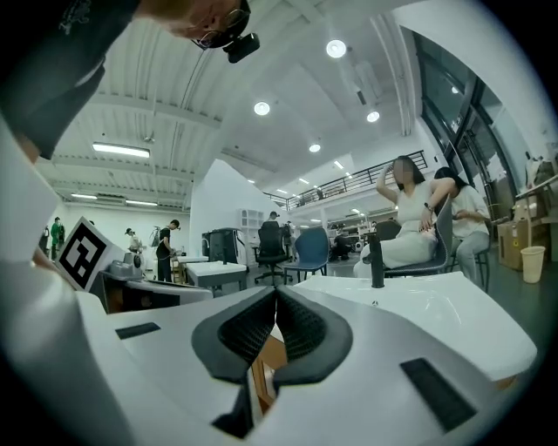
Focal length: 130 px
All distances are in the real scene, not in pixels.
Q: The spot at x=204, y=170 from the spot at x=356, y=148, distance? A rough figure will do.
A: about 20 feet
Q: the depth at the spot at x=208, y=138? A rough figure will do.
A: about 6 feet
Q: Which object, the spot at x=204, y=170 or the spot at x=348, y=199, has more distance to the camera?
A: the spot at x=348, y=199
Q: Of the spot at x=168, y=151 and the spot at x=356, y=148, which has the smaller depth?
A: the spot at x=168, y=151
Q: what is distance of the spot at x=375, y=146 to the camera
A rough figure will do.
A: about 14 feet
